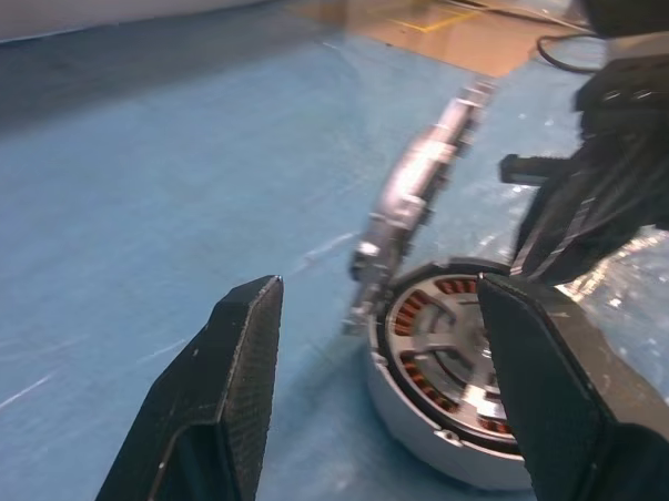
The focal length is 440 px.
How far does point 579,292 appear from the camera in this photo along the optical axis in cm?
24.1

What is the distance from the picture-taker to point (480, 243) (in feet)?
0.886

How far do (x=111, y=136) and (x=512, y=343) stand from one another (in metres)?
0.356

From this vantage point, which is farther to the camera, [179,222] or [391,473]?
[179,222]

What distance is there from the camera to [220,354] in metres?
0.072

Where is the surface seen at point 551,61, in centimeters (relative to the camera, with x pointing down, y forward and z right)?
(-24.7, 56.6, 28.3)

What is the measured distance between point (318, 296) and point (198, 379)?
16.1cm

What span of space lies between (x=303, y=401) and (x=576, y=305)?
0.423 ft

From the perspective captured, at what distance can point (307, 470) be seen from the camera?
0.529 ft

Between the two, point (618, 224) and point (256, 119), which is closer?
point (618, 224)

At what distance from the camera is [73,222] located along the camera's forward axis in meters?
0.264

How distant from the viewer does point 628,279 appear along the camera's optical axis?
0.251m

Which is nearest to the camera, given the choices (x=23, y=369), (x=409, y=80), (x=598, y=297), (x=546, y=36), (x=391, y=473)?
(x=391, y=473)

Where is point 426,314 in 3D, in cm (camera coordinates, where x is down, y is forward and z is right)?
(2.6, 18.0, 3.8)

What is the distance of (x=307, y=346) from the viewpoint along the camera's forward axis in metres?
0.204

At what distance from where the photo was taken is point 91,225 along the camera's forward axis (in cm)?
26.2

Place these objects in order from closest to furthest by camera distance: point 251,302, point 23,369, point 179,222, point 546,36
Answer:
point 251,302 → point 23,369 → point 179,222 → point 546,36

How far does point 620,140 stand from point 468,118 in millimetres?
58

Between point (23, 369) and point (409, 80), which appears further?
point (409, 80)

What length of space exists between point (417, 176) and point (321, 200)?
0.168 m

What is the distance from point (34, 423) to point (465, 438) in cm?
16.3

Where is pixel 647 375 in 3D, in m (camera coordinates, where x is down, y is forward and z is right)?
(0.058, 0.202, 0.145)

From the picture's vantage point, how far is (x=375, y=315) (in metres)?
0.176
